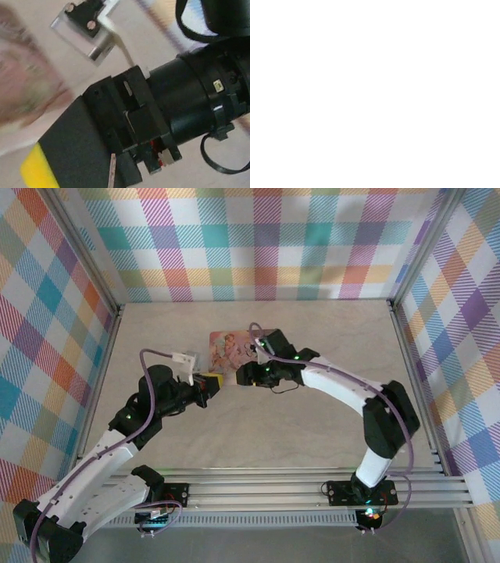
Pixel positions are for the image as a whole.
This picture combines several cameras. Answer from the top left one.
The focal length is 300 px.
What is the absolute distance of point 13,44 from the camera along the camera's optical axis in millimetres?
360

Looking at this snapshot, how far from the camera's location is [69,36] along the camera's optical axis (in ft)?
0.675

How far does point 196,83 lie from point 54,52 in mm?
382

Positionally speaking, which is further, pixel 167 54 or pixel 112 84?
pixel 167 54

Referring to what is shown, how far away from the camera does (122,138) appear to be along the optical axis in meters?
0.174

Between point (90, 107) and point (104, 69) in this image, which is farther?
point (104, 69)

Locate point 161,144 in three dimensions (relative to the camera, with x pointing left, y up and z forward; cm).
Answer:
(-2.2, -3.1, 18.7)

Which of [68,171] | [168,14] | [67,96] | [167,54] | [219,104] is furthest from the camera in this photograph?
[168,14]

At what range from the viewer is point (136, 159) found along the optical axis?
188 mm

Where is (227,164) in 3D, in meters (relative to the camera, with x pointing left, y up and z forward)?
(-0.200, -0.138, 0.596)

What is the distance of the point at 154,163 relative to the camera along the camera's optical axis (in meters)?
0.192

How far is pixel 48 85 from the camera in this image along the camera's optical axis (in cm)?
35.0

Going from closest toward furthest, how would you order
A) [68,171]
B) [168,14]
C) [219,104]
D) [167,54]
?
1. [68,171]
2. [219,104]
3. [167,54]
4. [168,14]

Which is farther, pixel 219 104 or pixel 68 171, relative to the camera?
pixel 219 104

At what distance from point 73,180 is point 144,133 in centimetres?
4.8

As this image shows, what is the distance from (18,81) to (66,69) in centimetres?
19.1

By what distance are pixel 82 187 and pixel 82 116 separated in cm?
4.1

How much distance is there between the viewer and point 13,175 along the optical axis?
0.346m

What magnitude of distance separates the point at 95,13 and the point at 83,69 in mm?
344

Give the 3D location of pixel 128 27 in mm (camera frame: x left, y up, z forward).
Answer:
(-7, 161, 730)

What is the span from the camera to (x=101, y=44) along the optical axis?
0.677ft

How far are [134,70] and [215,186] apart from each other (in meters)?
0.436

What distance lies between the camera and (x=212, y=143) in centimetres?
61.1
